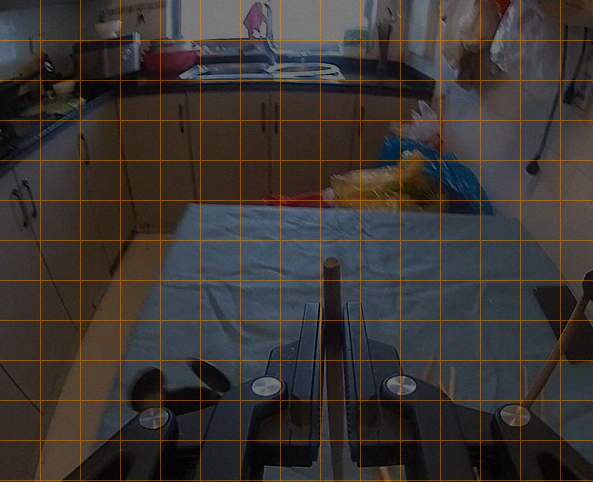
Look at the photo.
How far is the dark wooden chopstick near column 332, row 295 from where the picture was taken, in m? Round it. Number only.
0.11
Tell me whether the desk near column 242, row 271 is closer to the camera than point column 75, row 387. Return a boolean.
True
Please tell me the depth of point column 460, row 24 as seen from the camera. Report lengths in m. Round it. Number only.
0.86
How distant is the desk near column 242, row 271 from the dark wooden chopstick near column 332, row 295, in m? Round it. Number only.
0.45
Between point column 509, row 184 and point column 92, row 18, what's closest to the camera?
point column 509, row 184
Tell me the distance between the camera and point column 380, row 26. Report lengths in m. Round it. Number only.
1.66
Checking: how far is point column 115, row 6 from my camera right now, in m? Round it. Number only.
1.60
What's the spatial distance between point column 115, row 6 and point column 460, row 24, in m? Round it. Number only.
1.85
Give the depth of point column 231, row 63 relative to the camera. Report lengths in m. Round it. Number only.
1.77
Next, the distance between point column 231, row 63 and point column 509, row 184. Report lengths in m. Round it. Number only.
1.52
